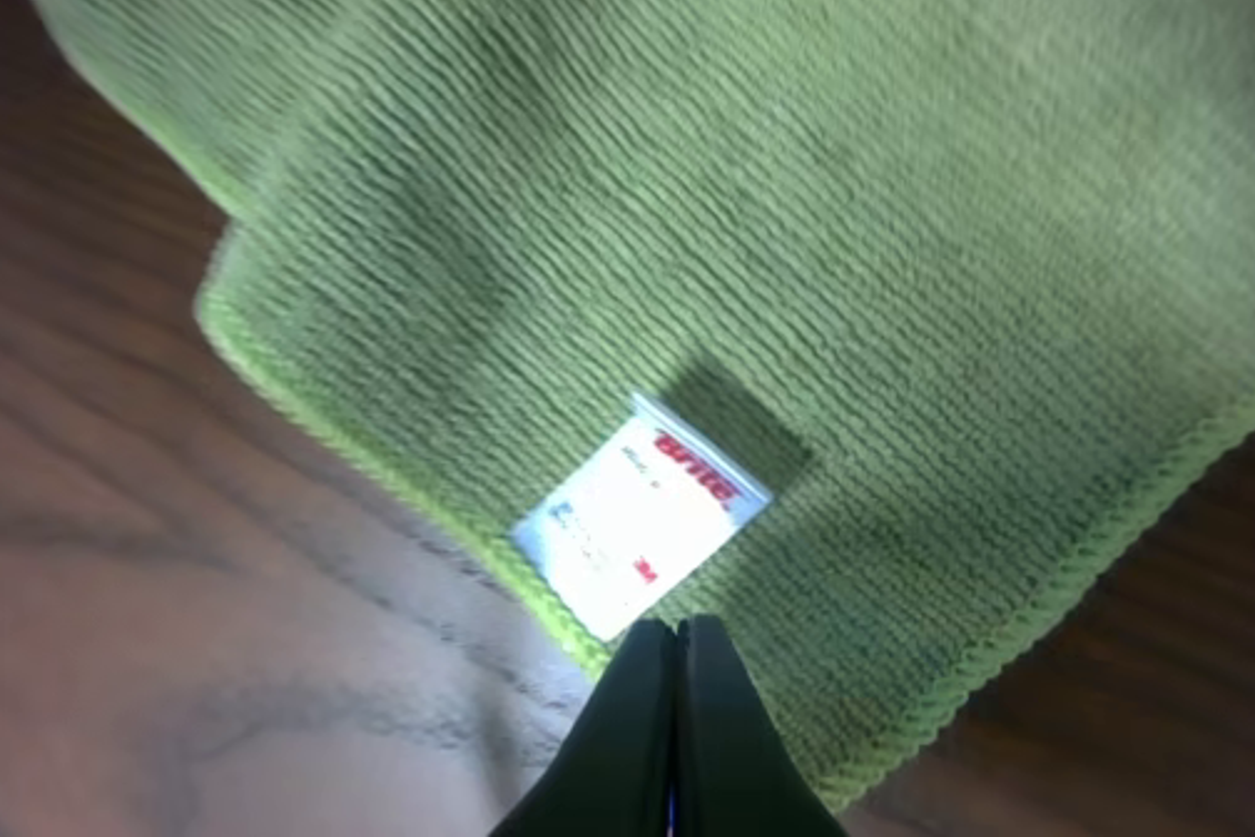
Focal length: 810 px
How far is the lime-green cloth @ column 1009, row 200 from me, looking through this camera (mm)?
Roughly 96 mm.
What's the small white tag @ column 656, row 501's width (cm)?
Something like 2.0 cm.
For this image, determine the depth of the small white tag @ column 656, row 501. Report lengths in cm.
Around 10.6 cm.
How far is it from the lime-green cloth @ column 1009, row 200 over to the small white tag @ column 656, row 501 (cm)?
It comes to 5.7 cm.
